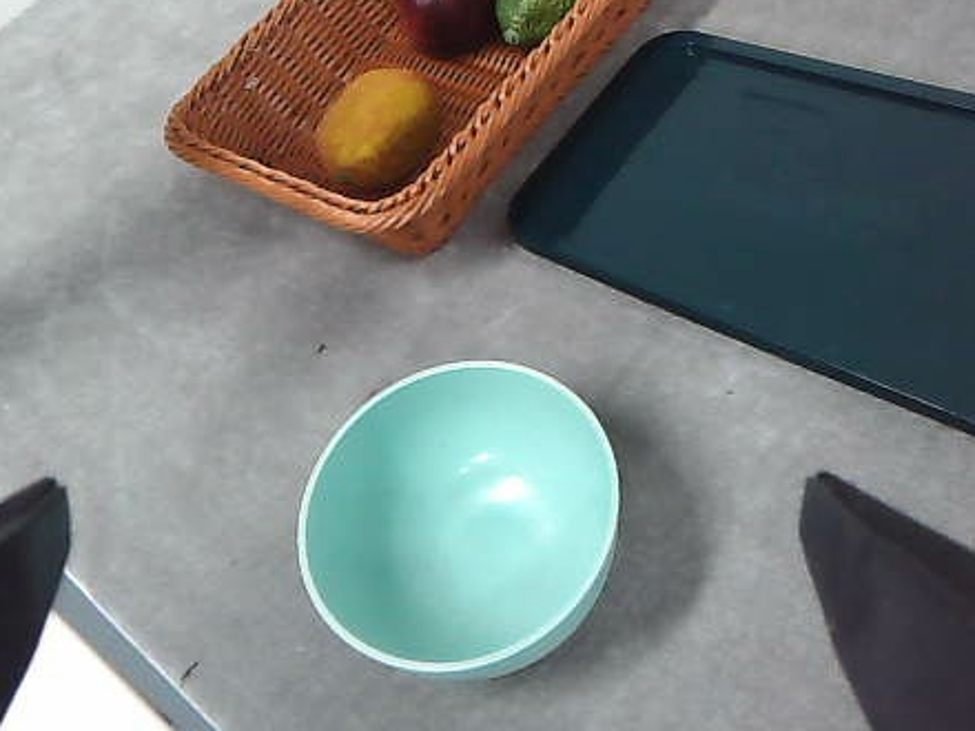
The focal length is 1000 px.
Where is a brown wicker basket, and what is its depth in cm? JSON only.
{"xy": [286, 69], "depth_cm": 59.3}
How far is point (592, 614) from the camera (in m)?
0.38
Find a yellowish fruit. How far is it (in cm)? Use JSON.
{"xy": [380, 127], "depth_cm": 51.0}
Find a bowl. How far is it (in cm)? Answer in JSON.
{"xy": [462, 515], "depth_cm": 41.2}
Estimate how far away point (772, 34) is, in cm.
54.1
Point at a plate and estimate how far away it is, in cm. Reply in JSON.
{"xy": [838, 224], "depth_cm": 44.7}
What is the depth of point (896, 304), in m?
0.41
